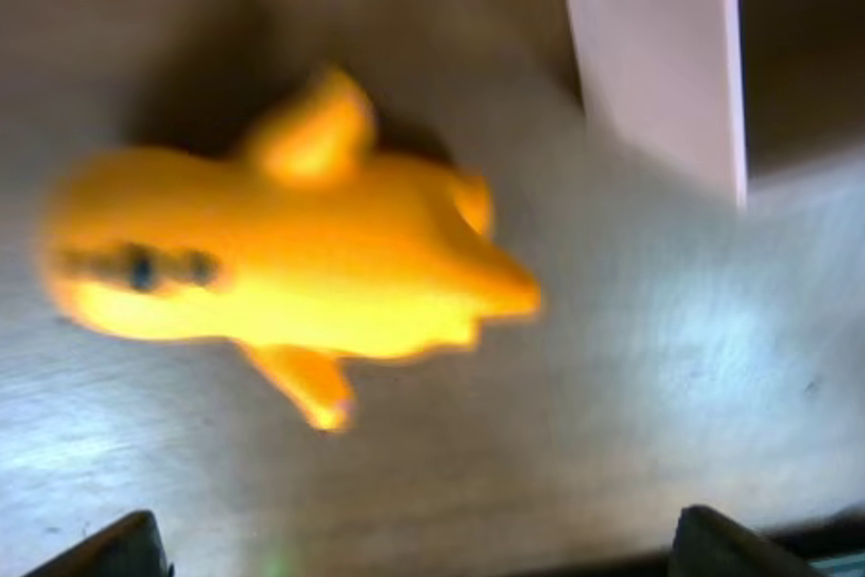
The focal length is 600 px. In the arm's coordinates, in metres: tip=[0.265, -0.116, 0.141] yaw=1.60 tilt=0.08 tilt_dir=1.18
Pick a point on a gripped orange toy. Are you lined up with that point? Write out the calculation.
Gripped orange toy: at (303, 248)
Where the gripper would land: (399, 307)
Offset right in the picture ≈ -0.026 m
Offset up in the picture ≈ 0.018 m
Picture right, in the arm's axes = (cos(yaw), sin(yaw)) = (cos(1.60), sin(1.60)) = (-0.029, 1.000)
Picture up, in the arm's axes = (-sin(yaw), cos(yaw)) = (-1.000, -0.029)
Move = offset right × picture right + offset up × picture up = -0.026 × (-0.029, 1.000) + 0.018 × (-1.000, -0.029) = (-0.017, -0.027) m
New position = tip + move = (0.265, -0.116) + (-0.017, -0.027) = (0.248, -0.143) m
Distance to move = √((-0.017)² + (-0.027)²) = 0.032 m
Lined up (within 0.02 m)? 0.032 ≥ 0.02, so no
